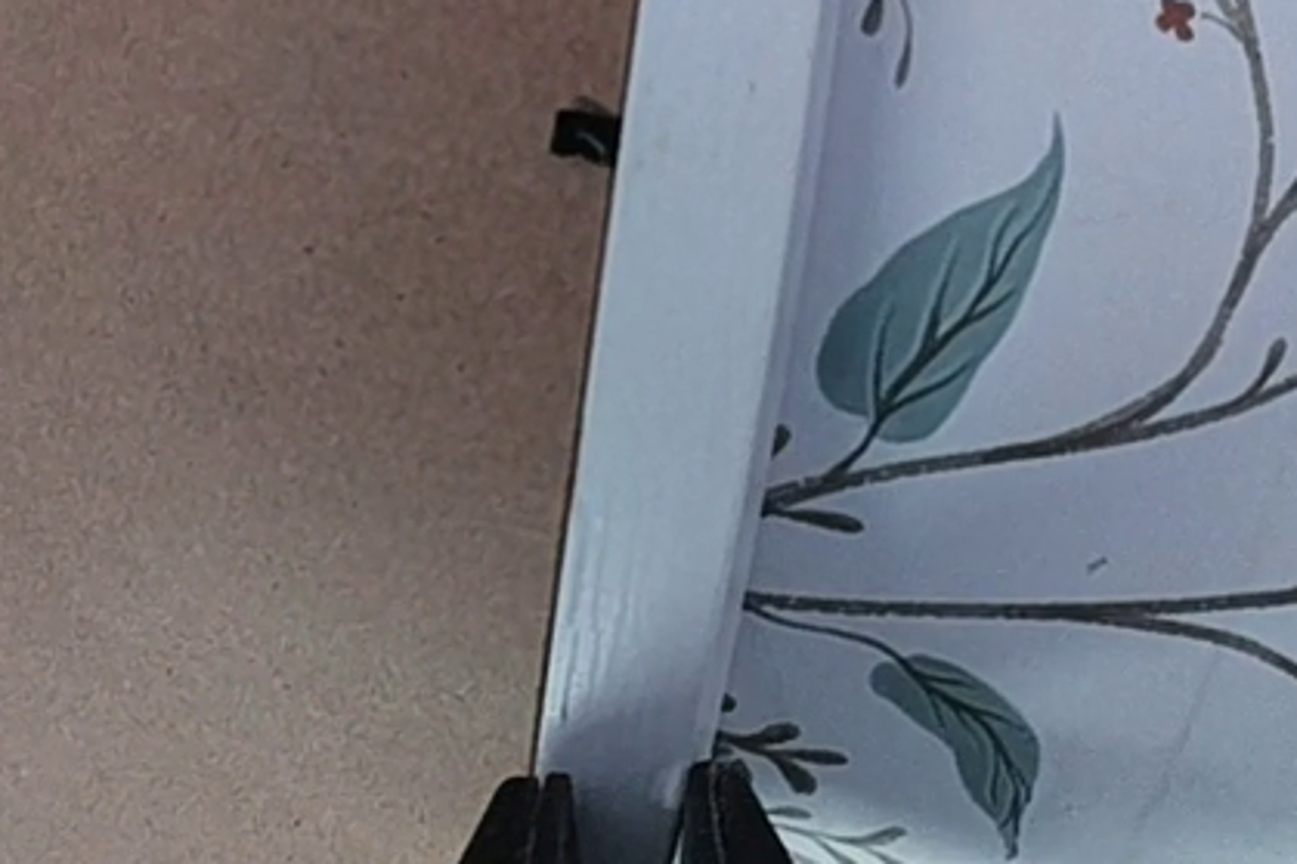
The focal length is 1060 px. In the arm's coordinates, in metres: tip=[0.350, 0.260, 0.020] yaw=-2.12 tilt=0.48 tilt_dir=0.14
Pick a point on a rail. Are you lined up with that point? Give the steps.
Rail: pixel (725, 97)
Going straight down, the gripper lands at: (653, 762)
Error right in the image ≈ 0.008 m
Error up in the image ≈ 0.067 m
Image right, in the arm's axes = (cos(yaw), sin(yaw)) = (cos(-2.12), sin(-2.12)) = (-0.522, -0.853)
Image up, in the arm's axes = (-sin(yaw), cos(yaw)) = (0.853, -0.522)
Move = error right × image right + error up × image up = 0.008 × (-0.522, -0.853) + 0.067 × (0.853, -0.522) = (0.053, -0.042) m
Target = tip + move = (0.350, 0.260) + (0.053, -0.042) = (0.403, 0.218) m
Length of the move = √(0.053² + (-0.042)²) = 0.068 m
Lined up (within 0.02 m)? 0.068 ≥ 0.02, so no
